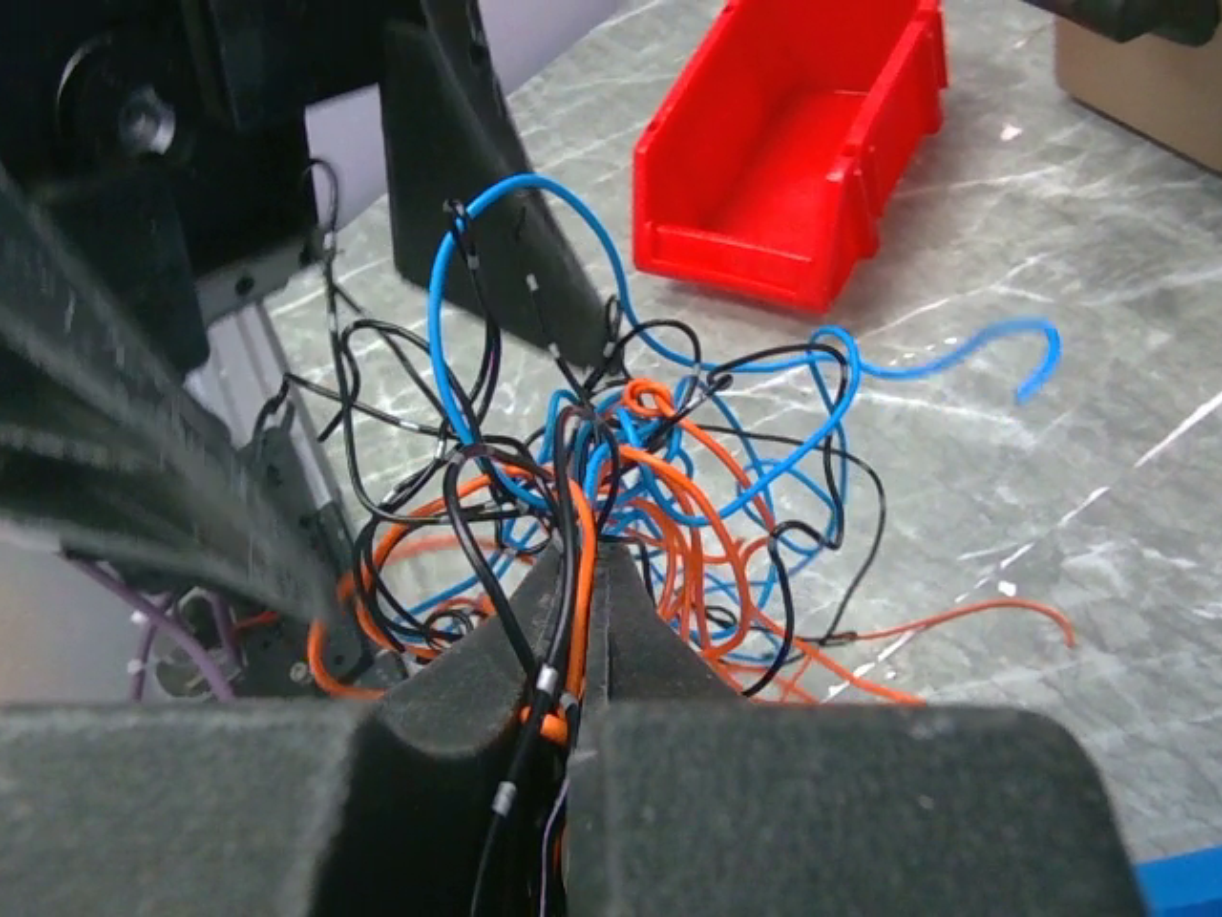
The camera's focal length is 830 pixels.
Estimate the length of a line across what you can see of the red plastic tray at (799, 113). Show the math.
Physical size ≈ 13.4 cm
Opposite edges: (664, 103), (906, 165)
Size in pixels = √((906 − 664)² + (165 − 103)²) = 250 px
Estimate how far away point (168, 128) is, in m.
0.17
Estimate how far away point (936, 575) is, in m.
0.36
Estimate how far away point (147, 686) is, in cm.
50.3
